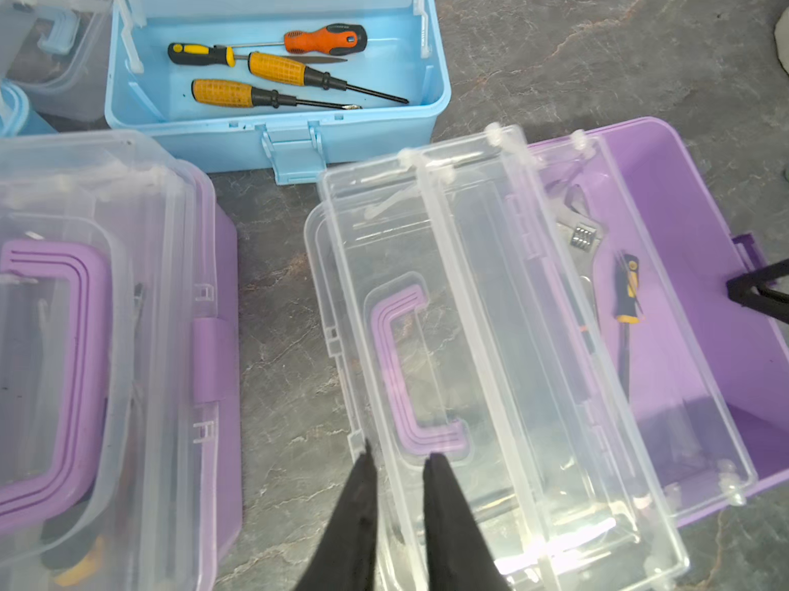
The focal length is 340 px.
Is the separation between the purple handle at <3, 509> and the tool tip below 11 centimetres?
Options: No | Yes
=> No
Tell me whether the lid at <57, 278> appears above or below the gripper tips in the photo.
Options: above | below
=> above
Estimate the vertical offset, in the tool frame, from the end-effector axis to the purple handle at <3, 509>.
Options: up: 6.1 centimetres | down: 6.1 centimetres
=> down: 6.1 centimetres
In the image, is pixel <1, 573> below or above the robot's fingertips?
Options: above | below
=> below
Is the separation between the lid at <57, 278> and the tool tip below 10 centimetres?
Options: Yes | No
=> No
